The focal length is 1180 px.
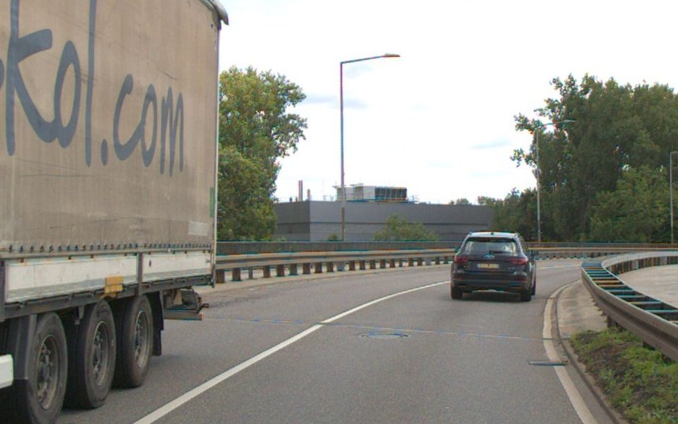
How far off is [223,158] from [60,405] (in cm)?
582

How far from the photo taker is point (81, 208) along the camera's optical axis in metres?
9.05

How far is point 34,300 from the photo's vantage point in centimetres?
795

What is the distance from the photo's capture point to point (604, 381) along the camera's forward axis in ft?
37.7

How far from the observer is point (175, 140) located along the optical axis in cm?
1201

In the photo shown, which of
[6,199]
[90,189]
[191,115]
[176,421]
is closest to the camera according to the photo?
[6,199]

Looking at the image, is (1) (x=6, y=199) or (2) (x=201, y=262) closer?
(1) (x=6, y=199)

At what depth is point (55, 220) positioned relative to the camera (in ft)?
27.4

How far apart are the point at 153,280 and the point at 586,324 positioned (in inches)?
343

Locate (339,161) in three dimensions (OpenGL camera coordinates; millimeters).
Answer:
(42, 2100, -51128)

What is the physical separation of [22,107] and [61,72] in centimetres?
77

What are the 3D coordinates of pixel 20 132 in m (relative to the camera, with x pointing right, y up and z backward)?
(-2.05, 0.49, -7.74)

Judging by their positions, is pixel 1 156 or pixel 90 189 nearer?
pixel 1 156

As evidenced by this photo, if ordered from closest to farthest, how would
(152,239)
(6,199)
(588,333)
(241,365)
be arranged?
1. (6,199)
2. (152,239)
3. (241,365)
4. (588,333)

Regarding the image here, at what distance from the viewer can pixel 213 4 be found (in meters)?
13.8

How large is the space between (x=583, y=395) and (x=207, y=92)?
5.40 meters

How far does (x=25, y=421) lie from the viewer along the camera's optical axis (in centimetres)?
901

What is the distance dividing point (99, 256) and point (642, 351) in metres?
6.00

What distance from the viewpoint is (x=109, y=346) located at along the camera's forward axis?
10.2m

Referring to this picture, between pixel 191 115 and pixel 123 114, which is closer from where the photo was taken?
pixel 123 114

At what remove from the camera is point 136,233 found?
34.2 feet

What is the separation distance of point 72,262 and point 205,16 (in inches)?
209

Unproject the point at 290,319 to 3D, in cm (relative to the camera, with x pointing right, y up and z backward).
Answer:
(-81, -173, -1987)
